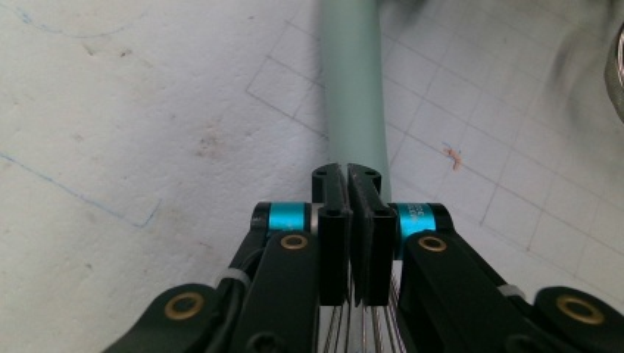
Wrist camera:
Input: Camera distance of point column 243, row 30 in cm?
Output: about 14.4 cm
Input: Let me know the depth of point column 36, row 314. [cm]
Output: about 11.8 cm
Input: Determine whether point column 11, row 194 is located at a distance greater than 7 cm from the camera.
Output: yes
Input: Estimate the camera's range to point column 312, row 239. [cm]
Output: about 7.1 cm
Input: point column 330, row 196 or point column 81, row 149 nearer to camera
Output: point column 330, row 196
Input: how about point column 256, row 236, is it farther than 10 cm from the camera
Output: no
